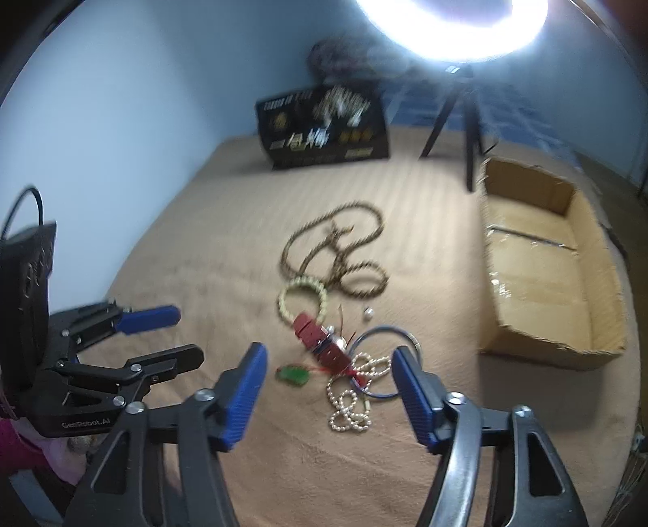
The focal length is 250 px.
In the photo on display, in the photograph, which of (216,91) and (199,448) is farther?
(216,91)

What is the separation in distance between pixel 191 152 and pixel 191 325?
0.533 metres

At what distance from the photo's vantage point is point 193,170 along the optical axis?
58.4 cm

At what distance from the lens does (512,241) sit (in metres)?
0.247

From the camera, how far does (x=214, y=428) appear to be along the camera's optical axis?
2.44 inches

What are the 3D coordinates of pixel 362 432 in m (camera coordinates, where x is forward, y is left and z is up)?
(0.189, -0.032, -0.133)

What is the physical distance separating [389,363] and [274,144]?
419 mm

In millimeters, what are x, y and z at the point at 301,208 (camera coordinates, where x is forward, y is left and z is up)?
(375, 37, 114)

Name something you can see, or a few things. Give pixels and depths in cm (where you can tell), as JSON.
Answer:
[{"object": "tripod", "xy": [470, 121], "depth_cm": 26.7}, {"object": "black printed bag", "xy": [324, 125], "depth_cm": 38.2}, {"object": "open cardboard box", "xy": [543, 283]}, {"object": "ring light", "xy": [450, 28]}]

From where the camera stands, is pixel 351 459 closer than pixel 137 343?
Yes

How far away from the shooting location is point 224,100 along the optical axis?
57.9 cm

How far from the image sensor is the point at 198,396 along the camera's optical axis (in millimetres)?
71

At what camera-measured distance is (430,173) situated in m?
0.362

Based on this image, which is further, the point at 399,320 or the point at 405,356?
the point at 399,320

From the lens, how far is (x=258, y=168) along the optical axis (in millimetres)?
495

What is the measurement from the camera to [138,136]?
0.400m

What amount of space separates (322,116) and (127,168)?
18.51 inches
